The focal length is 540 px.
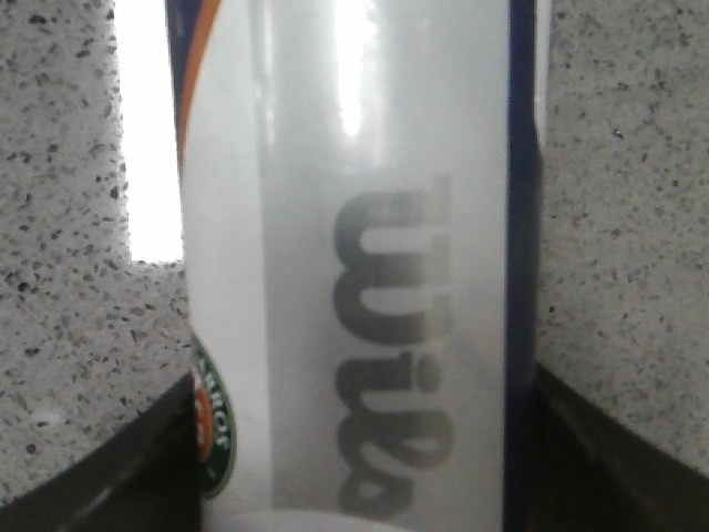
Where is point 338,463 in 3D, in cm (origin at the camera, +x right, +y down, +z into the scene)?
(-0.2, 3.4, 8.9)

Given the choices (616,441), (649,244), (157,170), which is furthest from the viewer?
(649,244)

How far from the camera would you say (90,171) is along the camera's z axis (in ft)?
0.462

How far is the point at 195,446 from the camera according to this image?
91mm

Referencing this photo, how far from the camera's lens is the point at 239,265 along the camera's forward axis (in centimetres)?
8.8

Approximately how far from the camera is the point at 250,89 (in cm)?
8.2

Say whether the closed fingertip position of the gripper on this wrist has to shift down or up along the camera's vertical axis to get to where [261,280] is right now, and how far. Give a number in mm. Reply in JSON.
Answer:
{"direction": "up", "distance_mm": 27}

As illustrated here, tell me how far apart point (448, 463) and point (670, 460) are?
0.106 ft

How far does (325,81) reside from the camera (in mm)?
81

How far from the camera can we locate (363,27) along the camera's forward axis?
0.262 ft

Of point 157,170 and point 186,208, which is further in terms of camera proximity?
point 157,170

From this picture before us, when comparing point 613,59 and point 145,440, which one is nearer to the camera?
point 145,440

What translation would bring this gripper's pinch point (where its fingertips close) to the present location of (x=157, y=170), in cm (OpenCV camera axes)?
(-5.3, -5.4, 2.6)

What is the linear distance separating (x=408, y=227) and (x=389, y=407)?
0.096 feet

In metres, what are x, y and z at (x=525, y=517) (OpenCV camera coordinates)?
(0.029, 0.044, 0.091)

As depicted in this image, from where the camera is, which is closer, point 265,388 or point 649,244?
point 265,388

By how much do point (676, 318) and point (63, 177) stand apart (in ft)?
0.587

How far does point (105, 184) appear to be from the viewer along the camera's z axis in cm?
14.2

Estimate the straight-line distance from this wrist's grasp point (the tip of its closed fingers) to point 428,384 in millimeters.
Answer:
31

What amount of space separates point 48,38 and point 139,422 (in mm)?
102

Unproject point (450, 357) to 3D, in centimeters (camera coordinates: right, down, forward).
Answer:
(1.6, 1.7, 8.9)

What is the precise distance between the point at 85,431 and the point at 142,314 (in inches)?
1.39

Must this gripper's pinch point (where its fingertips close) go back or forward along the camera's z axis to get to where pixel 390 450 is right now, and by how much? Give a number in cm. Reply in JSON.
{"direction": "back", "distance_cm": 2.7}

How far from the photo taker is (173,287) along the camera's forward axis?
146 millimetres

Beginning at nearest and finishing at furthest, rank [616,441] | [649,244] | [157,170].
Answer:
[616,441]
[157,170]
[649,244]

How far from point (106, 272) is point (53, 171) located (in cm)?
2.9

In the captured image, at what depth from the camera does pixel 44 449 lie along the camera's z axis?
14.7 centimetres
